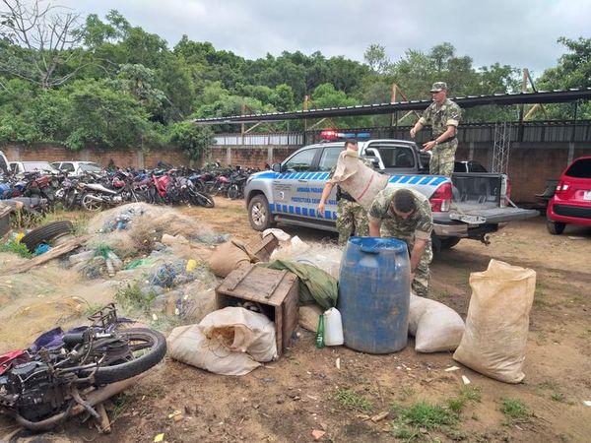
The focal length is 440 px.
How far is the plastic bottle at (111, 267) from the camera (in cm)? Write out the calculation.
Edges: (107, 257), (112, 276)
Real size ≈ 24.5 cm
Size in the image = sqrt((112 - 107)^2 + (276 - 257)^2) = 20 px
Depth = focal length * real size / size in the image = 440 * 24.5 / 20 = 539.0 cm
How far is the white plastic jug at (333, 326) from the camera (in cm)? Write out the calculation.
Edges: (331, 307), (334, 346)
Real size ≈ 32.4 cm
Size in the image = sqrt((334 - 331)^2 + (346 - 307)^2) = 39 px
Depth = focal length * real size / size in the image = 440 * 32.4 / 39 = 365.5 cm
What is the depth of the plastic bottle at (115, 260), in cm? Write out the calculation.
Edges: (110, 251), (121, 269)
Real size ≈ 27.8 cm
Size in the image = sqrt((121 - 110)^2 + (269 - 251)^2) = 21 px
Depth = focal length * real size / size in the image = 440 * 27.8 / 21 = 582.5 cm
